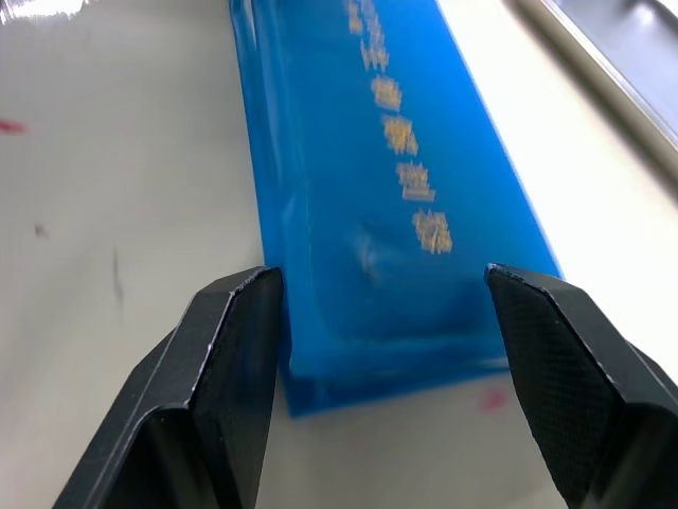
How far from the camera would you say point (428, 471) is (mm)?
Answer:
Roughly 94 mm
What's the distance from my viewpoint to point (354, 292) (mm)?
Answer:
Roughly 94 mm
Measure how far point (275, 205) and point (334, 349) are from each other. [mm]
Answer:
Roughly 41 mm
Could you estimate how far point (349, 475) is from the camera (mm)?
Answer:
Roughly 92 mm
